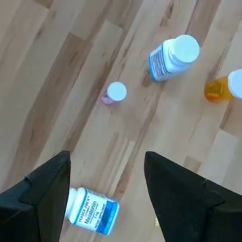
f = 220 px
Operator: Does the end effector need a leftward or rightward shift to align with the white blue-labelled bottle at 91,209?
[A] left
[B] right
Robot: A
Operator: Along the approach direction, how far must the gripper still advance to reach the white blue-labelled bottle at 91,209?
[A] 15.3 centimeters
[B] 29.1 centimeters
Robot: A
